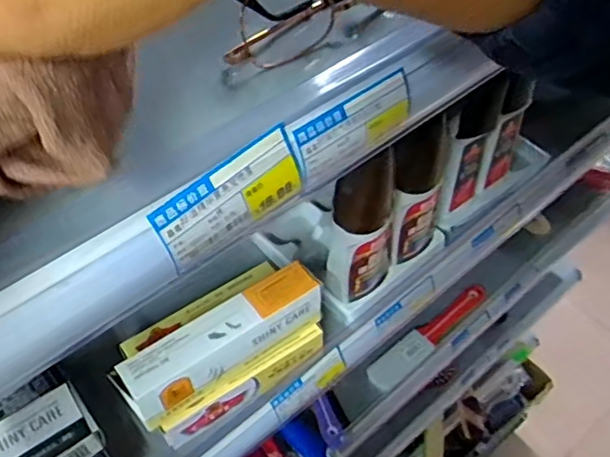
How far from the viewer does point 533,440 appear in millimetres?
1471

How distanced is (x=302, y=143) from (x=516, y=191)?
1.161ft

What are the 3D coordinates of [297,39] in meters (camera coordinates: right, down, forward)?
(-0.004, -0.091, 0.288)

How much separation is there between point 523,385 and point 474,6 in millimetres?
1328

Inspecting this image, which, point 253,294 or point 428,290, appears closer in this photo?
point 253,294

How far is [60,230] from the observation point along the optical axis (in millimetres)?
222

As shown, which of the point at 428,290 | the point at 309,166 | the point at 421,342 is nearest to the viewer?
the point at 309,166

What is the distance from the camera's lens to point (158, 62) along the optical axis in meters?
0.275

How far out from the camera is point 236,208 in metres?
0.249

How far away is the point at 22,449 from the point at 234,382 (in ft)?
0.447

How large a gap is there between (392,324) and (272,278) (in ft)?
0.449

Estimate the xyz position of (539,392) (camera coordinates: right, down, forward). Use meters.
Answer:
(0.522, 0.367, 1.367)

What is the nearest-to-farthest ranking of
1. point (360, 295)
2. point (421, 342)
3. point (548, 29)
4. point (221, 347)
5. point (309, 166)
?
point (548, 29) → point (309, 166) → point (221, 347) → point (360, 295) → point (421, 342)

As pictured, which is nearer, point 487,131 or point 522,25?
point 522,25

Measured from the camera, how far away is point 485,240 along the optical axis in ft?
1.783

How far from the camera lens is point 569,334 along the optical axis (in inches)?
64.61

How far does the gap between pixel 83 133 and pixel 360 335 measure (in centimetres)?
33.7

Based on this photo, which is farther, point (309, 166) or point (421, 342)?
point (421, 342)

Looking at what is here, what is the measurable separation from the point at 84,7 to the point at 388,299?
0.383 metres

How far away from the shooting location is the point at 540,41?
0.657 ft

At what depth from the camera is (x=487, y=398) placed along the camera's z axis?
1.391 meters

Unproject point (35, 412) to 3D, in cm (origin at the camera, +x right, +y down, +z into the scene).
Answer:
(-16.6, 11.3, 35.9)

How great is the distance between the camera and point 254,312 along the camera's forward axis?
1.280 ft
